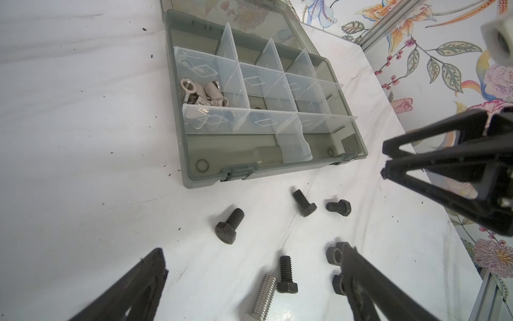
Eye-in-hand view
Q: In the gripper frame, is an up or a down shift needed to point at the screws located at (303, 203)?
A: down
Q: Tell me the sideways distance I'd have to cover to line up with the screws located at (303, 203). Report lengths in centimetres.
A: right by 7.2
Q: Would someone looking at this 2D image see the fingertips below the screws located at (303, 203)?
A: yes
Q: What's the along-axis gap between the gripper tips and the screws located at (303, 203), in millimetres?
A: 135
